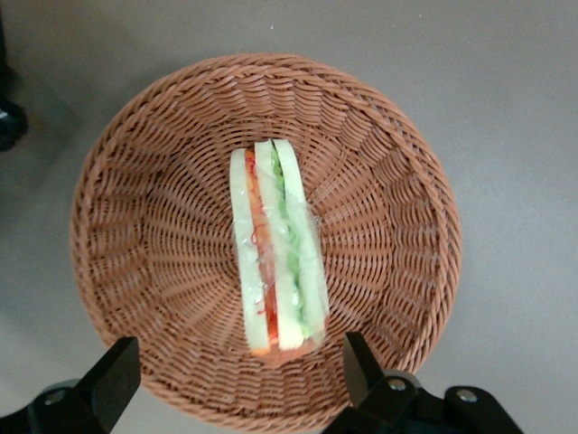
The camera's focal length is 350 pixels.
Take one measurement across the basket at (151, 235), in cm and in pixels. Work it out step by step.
True size ~ 28.9 cm
Edge pixels: (101, 338), (424, 141)
Apparent size = sqrt((424 - 101)**2 + (338 - 141)**2) = 378 px
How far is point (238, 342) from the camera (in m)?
0.32
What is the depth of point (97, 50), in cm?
29.2
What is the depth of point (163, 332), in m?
0.31
